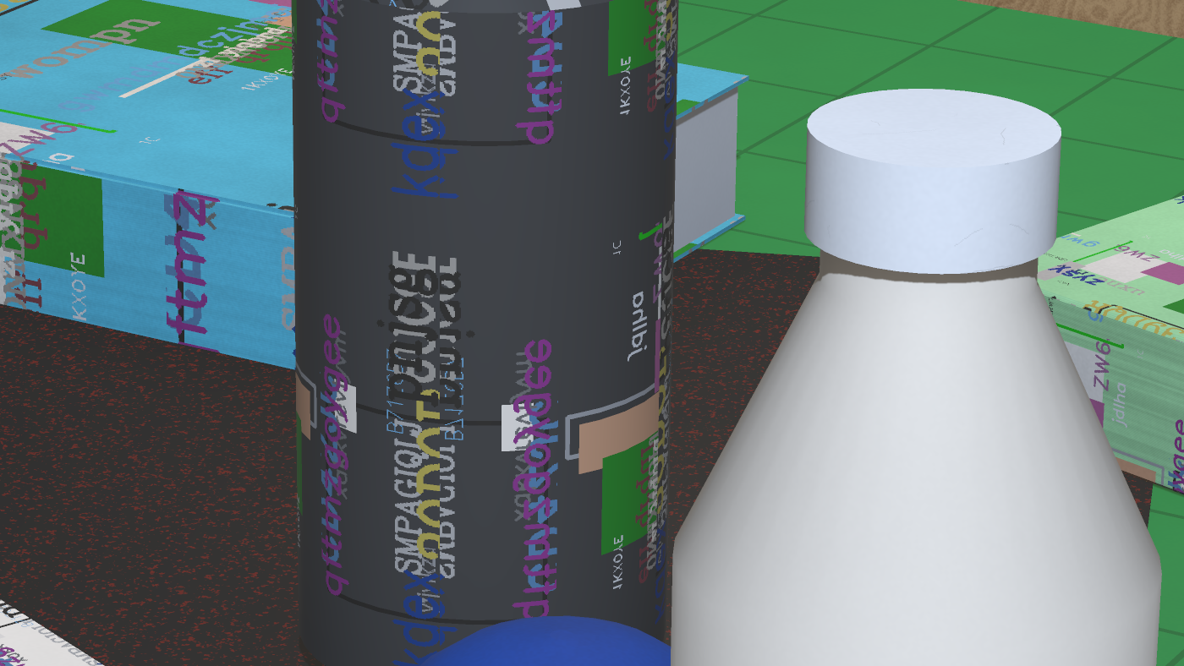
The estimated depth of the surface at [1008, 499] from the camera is 0.530 meters.
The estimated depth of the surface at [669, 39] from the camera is 0.774 meters.
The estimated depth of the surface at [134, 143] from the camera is 0.988 meters.
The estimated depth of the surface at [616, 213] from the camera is 0.770 meters.
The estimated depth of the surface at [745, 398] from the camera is 0.946 meters.
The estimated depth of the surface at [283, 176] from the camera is 0.968 meters.
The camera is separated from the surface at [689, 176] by 1.026 meters.
